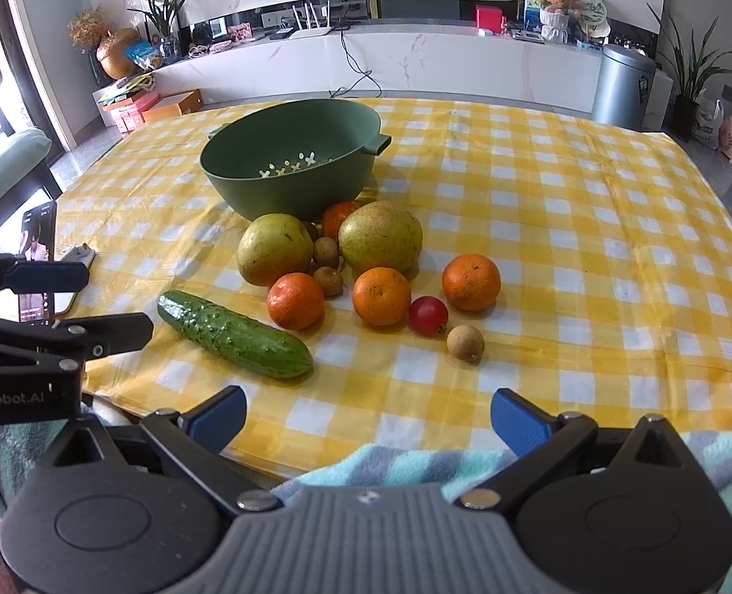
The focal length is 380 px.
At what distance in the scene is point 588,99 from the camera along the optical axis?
1.381 metres

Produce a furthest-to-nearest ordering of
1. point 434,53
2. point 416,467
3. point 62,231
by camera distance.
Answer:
1. point 434,53
2. point 62,231
3. point 416,467

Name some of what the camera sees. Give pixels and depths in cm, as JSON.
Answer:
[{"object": "small red fruit", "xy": [428, 315], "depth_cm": 28.0}, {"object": "striped towel", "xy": [376, 466], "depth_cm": 19.8}, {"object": "tabletop", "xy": [604, 243], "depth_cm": 33.7}]

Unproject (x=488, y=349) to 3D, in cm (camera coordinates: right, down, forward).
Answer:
(9.3, 4.0, 27.7)

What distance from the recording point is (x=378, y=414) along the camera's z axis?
253 mm

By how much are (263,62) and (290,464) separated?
195.8 cm

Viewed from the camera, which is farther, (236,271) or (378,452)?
(236,271)

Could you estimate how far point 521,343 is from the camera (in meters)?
0.278

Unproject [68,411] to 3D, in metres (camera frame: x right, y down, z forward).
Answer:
(-0.087, 0.033, 0.081)

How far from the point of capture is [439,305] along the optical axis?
283 mm

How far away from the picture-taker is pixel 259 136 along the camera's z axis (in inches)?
17.22

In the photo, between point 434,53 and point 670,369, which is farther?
point 434,53

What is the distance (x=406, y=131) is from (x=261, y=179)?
285 millimetres

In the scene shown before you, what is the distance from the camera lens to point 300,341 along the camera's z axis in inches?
10.70

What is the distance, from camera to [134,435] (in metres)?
0.075

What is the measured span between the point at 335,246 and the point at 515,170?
0.255 meters

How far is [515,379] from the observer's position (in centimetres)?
25.9

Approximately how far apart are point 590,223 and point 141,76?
2369 mm
